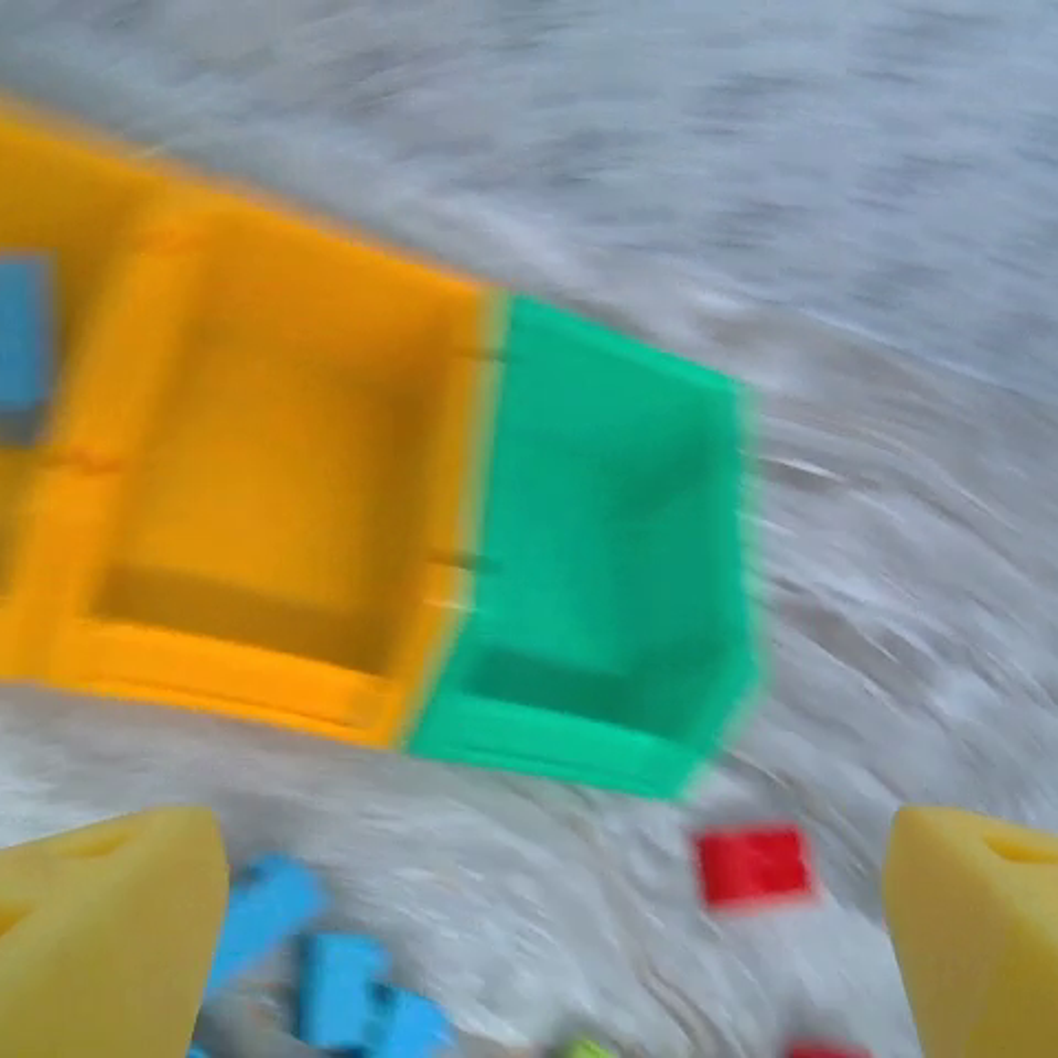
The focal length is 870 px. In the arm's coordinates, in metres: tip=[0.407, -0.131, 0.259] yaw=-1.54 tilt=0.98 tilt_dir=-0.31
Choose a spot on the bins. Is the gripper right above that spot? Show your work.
Bins: pixel (267, 662)
Going straight down, the gripper lands at: (249, 915)
Error right in the picture: about -0.007 m, ignoring height (the point only appears right of the landing spot because of the viewpoint)
Error up in the picture: about 0.078 m
Picture right, in the arm's axes = (cos(yaw), sin(yaw)) = (cos(-1.54), sin(-1.54)) = (0.031, -1.000)
Picture up, in the arm's axes = (-sin(yaw), cos(yaw)) = (1.000, 0.031)
Move = error right * picture right + error up * picture up = -0.007 * (0.031, -1.000) + 0.078 * (1.000, 0.031) = (0.078, 0.009) m
New position = tip + move = (0.407, -0.131) + (0.078, 0.009) = (0.485, -0.122) m
Distance to move = sqrt(0.078^2 + 0.009^2) = 0.079 m
Lined up (within 0.02 m)? 0.079 >= 0.02, so no
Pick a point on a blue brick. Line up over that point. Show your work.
Blue brick: pixel (5, 340)
Going straight down, the gripper lands at: (249, 915)
Error right in the picture: about -0.111 m
Error up in the picture: about 0.186 m
Picture right, in the arm's axes = (cos(yaw), sin(yaw)) = (cos(-1.54), sin(-1.54)) = (0.031, -1.000)
Picture up, in the arm's axes = (-sin(yaw), cos(yaw)) = (1.000, 0.031)
Move = error right * picture right + error up * picture up = -0.111 * (0.031, -1.000) + 0.186 * (1.000, 0.031) = (0.183, 0.117) m
New position = tip + move = (0.407, -0.131) + (0.183, 0.117) = (0.590, -0.014) m
Distance to move = sqrt(0.183^2 + 0.117^2) = 0.217 m
Lined up before the move (within 0.02 m)? 0.217 >= 0.02, so no
